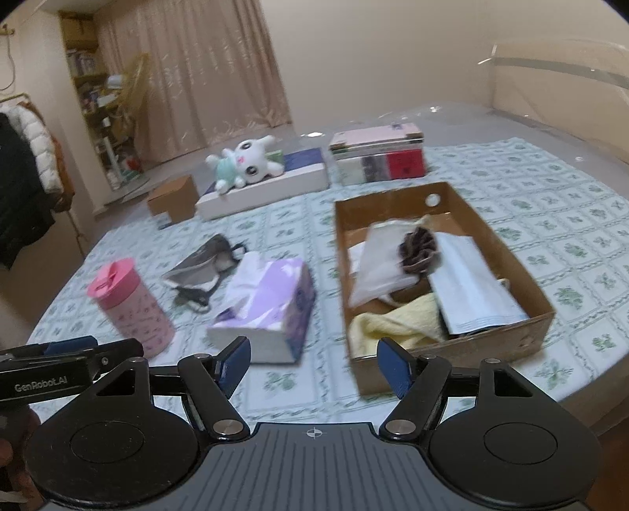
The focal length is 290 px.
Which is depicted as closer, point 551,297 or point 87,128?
point 551,297

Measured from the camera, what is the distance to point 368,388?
27.0 cm

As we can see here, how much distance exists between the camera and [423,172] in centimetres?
67.1

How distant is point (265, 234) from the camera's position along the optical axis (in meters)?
0.615

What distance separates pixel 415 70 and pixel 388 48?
19.0 centimetres

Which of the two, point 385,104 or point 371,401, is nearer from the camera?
point 371,401

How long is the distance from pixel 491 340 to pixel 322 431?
240 millimetres

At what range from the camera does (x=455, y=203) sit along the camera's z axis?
45.8 centimetres

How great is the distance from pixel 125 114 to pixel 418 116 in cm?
201.9

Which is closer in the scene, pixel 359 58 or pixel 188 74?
pixel 359 58

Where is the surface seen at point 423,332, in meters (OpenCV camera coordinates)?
(0.115, 0.064, 0.290)

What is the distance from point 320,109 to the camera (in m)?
1.385

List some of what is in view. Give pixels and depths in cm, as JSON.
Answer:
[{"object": "box", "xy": [523, 275], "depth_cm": 26.9}, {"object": "yellow cloth", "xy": [393, 326], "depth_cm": 29.9}, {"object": "scrunchie", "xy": [418, 250], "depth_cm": 33.5}, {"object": "white pouch", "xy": [379, 263], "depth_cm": 37.6}, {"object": "purple tissue pack", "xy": [267, 307], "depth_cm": 31.9}, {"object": "grey mask", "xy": [205, 263], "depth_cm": 49.2}]

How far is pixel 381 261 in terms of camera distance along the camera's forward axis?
378mm

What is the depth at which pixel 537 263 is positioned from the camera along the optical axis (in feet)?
1.162

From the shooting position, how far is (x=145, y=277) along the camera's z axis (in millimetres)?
599

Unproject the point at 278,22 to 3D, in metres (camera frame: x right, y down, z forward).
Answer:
(-0.180, -1.259, 1.082)

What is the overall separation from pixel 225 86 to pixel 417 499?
2.438 m
